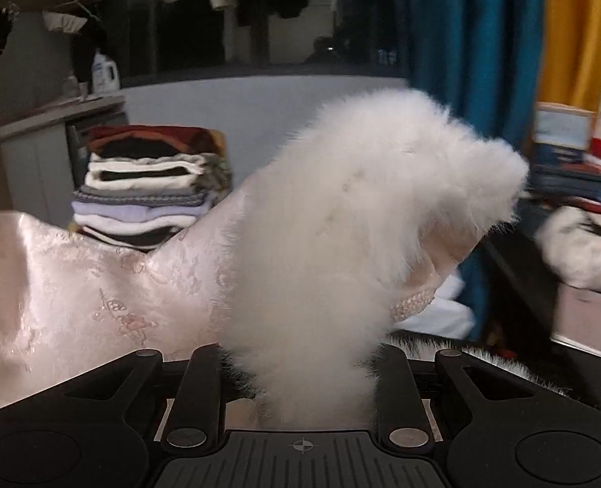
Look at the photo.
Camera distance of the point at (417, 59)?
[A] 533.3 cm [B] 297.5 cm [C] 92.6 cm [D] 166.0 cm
[C]
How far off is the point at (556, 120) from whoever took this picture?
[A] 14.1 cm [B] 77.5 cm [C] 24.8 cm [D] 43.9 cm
[B]
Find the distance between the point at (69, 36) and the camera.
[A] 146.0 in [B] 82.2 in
[B]
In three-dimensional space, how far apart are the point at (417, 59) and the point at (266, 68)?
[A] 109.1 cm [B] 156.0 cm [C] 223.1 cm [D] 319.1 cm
[B]
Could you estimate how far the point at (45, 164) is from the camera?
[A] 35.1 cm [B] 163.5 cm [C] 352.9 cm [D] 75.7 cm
[B]
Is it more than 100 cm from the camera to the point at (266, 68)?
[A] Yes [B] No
[A]
